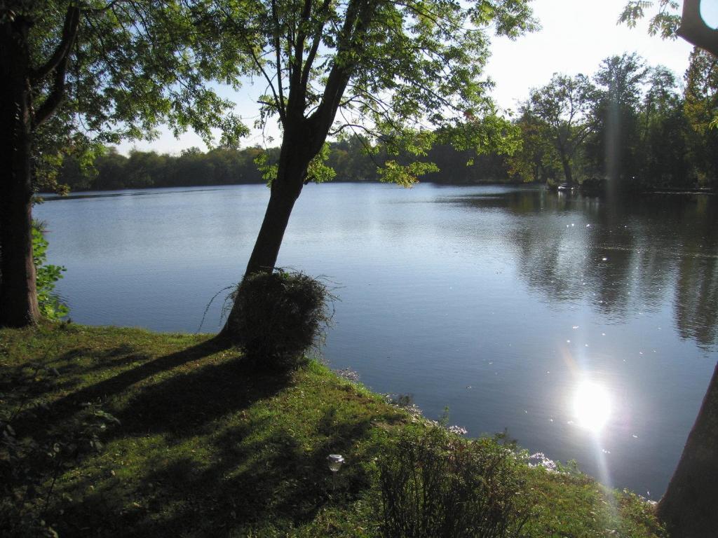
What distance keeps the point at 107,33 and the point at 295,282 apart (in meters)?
6.58

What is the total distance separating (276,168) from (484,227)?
2120 cm

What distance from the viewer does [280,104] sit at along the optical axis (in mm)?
8766

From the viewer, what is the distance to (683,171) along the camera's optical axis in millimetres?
54875

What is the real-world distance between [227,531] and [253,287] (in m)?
3.69

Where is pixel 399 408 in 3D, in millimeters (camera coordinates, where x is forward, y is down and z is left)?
(7090, 1896, -549)

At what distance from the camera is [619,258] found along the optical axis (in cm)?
1970

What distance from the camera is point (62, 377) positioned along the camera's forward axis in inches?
234

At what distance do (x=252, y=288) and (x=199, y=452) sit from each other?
2.63 m

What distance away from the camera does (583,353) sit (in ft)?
33.8

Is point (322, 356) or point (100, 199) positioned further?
point (100, 199)

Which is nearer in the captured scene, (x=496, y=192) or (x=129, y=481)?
(x=129, y=481)

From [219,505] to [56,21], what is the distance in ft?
30.9

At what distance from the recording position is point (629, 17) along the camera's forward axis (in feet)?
19.9

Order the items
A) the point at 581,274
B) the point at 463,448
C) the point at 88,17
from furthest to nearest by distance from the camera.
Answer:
1. the point at 581,274
2. the point at 88,17
3. the point at 463,448

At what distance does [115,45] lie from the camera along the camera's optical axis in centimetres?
974

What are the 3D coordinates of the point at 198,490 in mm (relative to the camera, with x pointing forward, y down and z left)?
(4039, 1717, 1244)

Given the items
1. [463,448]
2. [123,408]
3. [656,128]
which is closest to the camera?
[463,448]

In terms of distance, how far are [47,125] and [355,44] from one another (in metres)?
6.78

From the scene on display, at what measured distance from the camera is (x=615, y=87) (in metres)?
58.5

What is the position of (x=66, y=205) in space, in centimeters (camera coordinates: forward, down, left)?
(5269, -642, 2957)

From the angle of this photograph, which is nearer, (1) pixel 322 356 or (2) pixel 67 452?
(2) pixel 67 452

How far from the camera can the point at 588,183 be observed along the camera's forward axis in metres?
60.6
